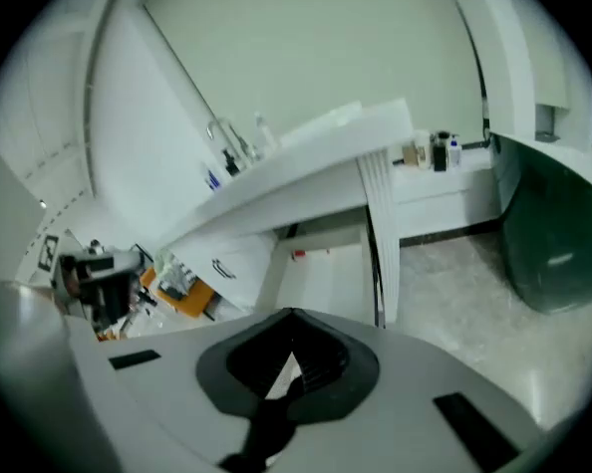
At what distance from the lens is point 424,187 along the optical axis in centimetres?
58.3

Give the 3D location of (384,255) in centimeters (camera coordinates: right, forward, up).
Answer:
(21.0, 32.7, -4.6)

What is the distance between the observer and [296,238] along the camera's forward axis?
417mm

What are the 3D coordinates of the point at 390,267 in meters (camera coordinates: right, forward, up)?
(0.242, 0.347, -0.080)

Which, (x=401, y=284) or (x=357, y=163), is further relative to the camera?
(x=401, y=284)

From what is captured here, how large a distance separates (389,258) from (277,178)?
31.0cm

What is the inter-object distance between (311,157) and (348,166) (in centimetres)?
7.1

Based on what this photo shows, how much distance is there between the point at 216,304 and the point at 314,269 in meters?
1.343

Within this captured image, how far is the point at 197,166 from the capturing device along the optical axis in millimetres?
707

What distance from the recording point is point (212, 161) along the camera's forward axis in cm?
75.8

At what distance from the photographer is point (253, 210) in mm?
340

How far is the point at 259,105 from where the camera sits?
0.655 m

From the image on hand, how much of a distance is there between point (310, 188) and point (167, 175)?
1.252 metres

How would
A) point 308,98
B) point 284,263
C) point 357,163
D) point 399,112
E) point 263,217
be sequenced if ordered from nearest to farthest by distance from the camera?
point 399,112 → point 357,163 → point 263,217 → point 284,263 → point 308,98

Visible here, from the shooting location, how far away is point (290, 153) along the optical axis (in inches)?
7.59

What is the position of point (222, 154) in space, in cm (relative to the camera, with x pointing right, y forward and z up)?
(-44.6, 79.5, 49.6)

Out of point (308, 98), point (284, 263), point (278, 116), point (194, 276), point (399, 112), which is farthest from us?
point (194, 276)

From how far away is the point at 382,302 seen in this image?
485 millimetres

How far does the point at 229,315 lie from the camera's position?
1.147 metres

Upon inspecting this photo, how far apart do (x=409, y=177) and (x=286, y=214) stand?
68.6cm

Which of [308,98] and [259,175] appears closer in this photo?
[259,175]

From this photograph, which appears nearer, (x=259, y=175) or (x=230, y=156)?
(x=259, y=175)

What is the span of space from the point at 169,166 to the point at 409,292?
169.8 centimetres
